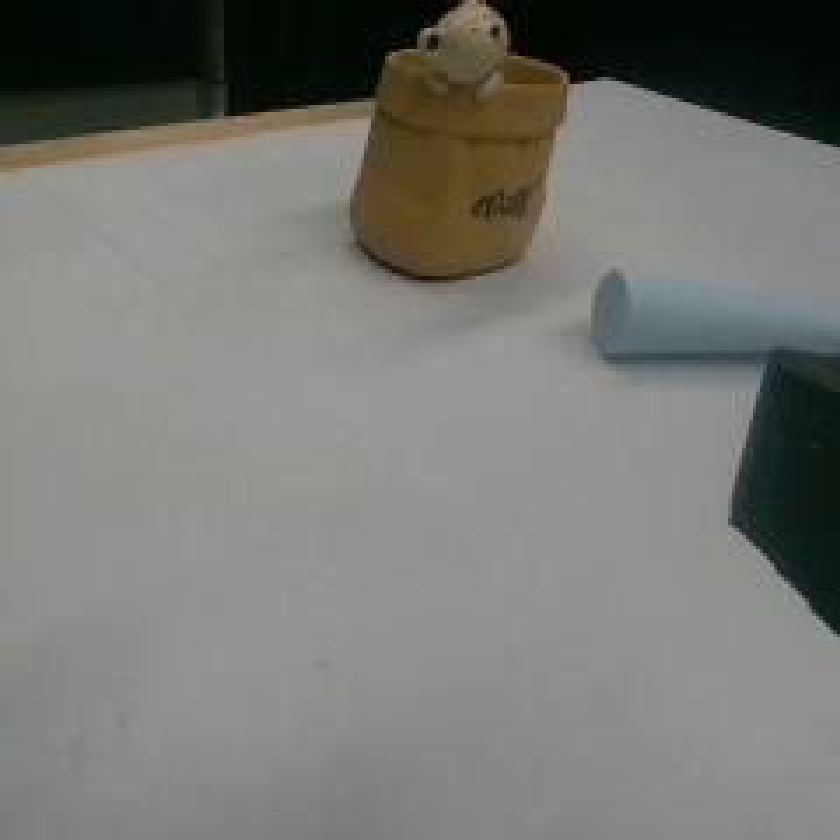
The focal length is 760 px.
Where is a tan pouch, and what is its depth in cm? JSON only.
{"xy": [456, 166], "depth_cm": 29.0}
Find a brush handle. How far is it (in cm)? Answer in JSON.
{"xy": [736, 320], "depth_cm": 27.2}
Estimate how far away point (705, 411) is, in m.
0.256
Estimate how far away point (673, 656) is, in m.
0.172
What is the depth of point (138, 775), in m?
0.140
